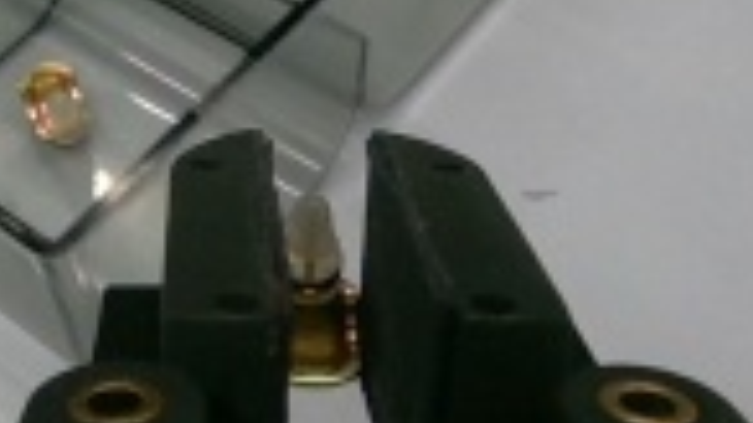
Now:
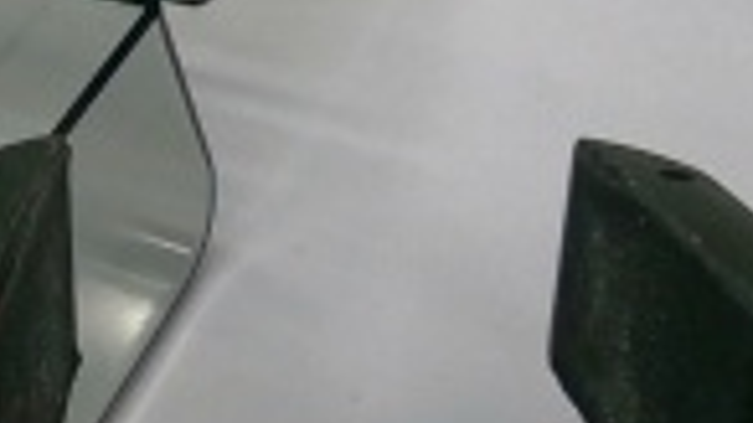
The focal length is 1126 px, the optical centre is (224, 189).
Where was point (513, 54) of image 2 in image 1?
out of view
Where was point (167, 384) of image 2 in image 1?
[481, 48]
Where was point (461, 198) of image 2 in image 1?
out of view
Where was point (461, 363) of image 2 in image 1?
[724, 78]
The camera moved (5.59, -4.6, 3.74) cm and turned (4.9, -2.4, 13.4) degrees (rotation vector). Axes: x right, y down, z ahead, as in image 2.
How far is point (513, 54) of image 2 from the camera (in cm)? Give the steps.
Same point in image 1: out of view, so can't triangulate
Depth by eye: about 18.0 cm
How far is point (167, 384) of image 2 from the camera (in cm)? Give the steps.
Same point in image 1: (481, 48)
Lens distortion: small
Without the rotation = (481, 48) rotated by (-4.9, 2.4, -13.4) degrees = (499, 82)
Parallax in x = 499 - 167 = 332 px
Pixels from centre = 499 - 224 = 275 px
Depth = (focal length * move right - pixels from centre * move ahead) / parallax = (1126 * 5.59 - 275 * 3.74) / 332 = (6294.34 - 1028.5) / 332 = 5265.84 / 332 = 15.9 cm
